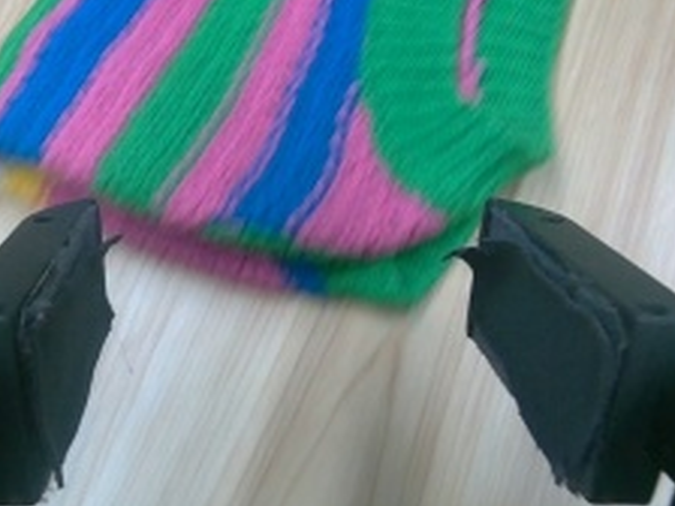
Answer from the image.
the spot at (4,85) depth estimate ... 0.166 m.
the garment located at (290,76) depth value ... 0.159 m.
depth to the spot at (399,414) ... 0.137 m.
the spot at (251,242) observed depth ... 0.147 m.
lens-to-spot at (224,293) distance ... 0.149 m.
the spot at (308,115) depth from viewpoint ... 0.154 m.
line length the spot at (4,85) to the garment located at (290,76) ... 0.078 m.
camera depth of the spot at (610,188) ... 0.157 m.
